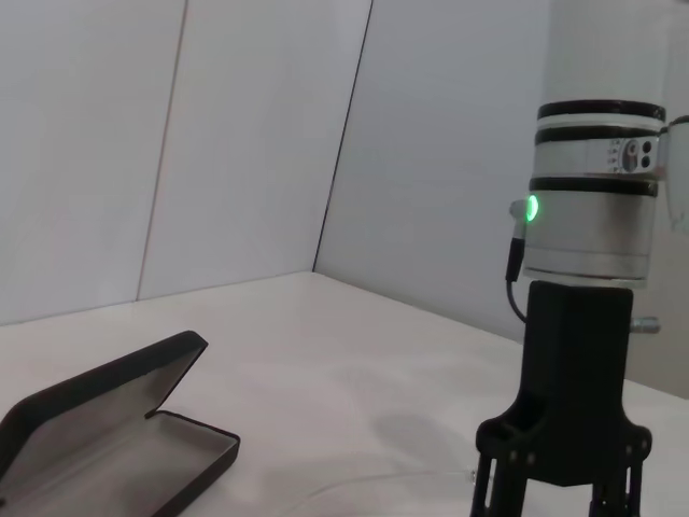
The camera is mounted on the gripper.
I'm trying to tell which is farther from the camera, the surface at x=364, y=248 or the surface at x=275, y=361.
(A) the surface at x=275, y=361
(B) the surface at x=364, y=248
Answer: (B)
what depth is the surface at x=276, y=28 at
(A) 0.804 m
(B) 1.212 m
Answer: (A)
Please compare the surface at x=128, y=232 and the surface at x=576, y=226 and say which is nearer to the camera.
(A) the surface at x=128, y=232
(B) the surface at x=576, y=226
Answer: (B)
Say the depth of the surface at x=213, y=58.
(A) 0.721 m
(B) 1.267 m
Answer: (A)
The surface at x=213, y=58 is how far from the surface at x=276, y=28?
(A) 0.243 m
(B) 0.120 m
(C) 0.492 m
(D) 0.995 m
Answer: (B)
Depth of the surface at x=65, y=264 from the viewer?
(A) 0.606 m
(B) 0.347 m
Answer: (A)
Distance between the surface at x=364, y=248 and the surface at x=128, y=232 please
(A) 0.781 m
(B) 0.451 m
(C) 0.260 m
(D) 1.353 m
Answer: (B)
